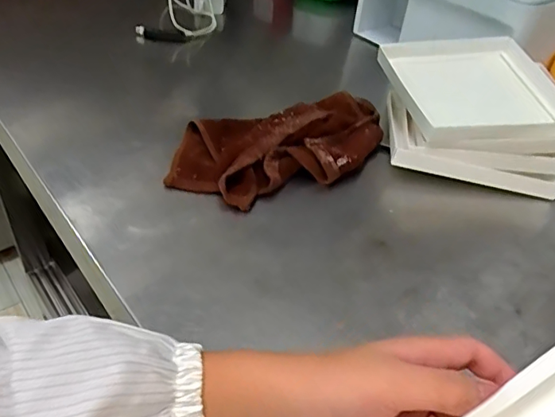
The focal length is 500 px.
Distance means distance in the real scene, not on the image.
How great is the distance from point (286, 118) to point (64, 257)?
0.904m

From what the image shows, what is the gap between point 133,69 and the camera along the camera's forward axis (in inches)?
50.09

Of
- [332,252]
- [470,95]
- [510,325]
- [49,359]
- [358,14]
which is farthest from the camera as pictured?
[358,14]

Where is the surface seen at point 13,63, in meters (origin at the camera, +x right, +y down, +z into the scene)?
(-0.593, -0.326, 1.116)

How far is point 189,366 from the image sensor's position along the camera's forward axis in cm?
28.4

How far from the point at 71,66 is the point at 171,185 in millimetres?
845

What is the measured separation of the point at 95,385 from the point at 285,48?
101.7 centimetres

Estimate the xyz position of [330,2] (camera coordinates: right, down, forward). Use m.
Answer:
(0.108, -0.421, 1.016)

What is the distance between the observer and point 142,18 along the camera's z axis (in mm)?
1152

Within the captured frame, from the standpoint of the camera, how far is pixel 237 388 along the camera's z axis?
0.281 m

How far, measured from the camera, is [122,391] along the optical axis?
0.845 feet

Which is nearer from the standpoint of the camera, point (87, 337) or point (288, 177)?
point (87, 337)

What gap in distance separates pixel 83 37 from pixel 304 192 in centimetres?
84.2

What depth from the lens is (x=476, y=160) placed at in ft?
1.748

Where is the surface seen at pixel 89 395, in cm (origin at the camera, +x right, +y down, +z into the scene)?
(-9.6, 9.6, 25.4)

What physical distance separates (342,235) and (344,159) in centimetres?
9.6

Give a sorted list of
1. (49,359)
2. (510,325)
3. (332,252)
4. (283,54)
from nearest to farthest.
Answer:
1. (49,359)
2. (510,325)
3. (332,252)
4. (283,54)

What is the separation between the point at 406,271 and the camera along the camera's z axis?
1.435 feet

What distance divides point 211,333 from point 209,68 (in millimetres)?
1081

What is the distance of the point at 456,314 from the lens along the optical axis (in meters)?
0.400

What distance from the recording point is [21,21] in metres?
1.002

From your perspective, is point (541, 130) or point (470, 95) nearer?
point (541, 130)

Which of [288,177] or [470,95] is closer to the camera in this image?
[288,177]
